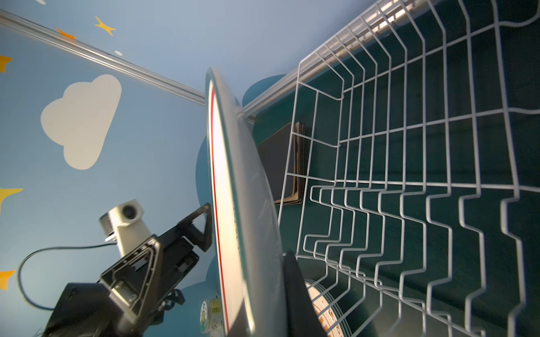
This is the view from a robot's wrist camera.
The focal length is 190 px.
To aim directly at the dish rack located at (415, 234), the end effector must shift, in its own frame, down.
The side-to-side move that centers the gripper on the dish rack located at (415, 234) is 0.21 m to the right.
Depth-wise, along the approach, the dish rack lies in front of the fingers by 0.13 m.
